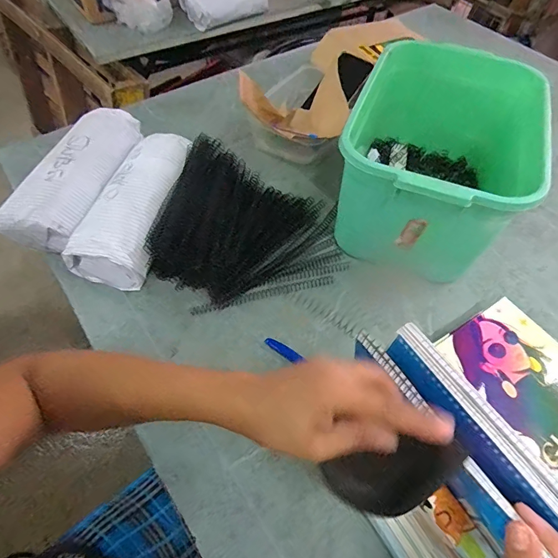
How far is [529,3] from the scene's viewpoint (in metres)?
1.870

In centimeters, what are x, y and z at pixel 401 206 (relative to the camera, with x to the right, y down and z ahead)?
(16.0, -9.5, 51.0)

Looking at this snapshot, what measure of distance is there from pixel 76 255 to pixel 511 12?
2.397 m

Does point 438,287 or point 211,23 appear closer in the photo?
point 438,287

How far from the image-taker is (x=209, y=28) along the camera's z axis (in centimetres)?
133.9

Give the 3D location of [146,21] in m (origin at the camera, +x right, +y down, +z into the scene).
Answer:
(-0.428, -0.832, 1.264)

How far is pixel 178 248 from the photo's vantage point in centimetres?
55.1

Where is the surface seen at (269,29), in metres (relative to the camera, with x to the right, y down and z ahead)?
(-0.039, -1.002, 1.569)

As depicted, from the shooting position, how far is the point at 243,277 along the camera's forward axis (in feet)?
1.846

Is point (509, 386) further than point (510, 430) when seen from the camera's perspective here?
Yes

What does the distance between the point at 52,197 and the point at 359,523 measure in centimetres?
58.2

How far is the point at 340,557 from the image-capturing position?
388 mm

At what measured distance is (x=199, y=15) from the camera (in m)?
1.315

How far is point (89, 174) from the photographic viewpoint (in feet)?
1.939

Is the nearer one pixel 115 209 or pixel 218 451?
pixel 218 451

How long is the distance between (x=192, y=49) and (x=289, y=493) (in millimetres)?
1514

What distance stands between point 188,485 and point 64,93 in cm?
206.0

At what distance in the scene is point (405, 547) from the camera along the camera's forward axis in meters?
0.383

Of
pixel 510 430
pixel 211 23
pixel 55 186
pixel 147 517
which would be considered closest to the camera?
pixel 510 430

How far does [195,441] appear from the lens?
44.9 cm

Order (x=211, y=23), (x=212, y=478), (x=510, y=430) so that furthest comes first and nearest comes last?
1. (x=211, y=23)
2. (x=212, y=478)
3. (x=510, y=430)

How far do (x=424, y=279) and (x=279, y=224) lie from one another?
0.767 feet

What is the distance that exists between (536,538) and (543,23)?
102.13 inches
